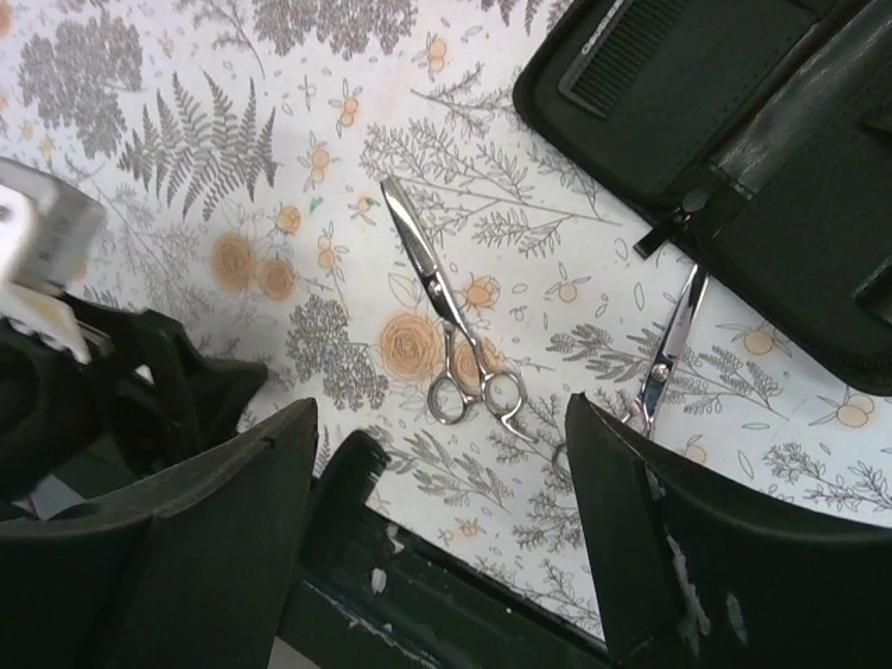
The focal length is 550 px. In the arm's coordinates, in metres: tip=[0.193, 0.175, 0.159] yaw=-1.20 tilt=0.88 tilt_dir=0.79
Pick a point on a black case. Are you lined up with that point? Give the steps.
Black case: at (779, 167)
Going straight down, the gripper lands at: (570, 355)
Error right in the image ≈ 0.088 m
Error up in the image ≈ 0.084 m
Image right, in the arm's axes = (cos(yaw), sin(yaw)) = (cos(-1.20), sin(-1.20)) = (0.362, -0.932)
Image up, in the arm's axes = (-sin(yaw), cos(yaw)) = (0.932, 0.362)
Move = error right · image right + error up · image up = 0.088 · (0.362, -0.932) + 0.084 · (0.932, 0.362) = (0.110, -0.052) m
Target = tip + move = (0.193, 0.175) + (0.110, -0.052) = (0.303, 0.123) m
Length of the move = √(0.110² + (-0.052)²) = 0.122 m
Lined up (within 0.02 m)? 0.122 ≥ 0.02, so no
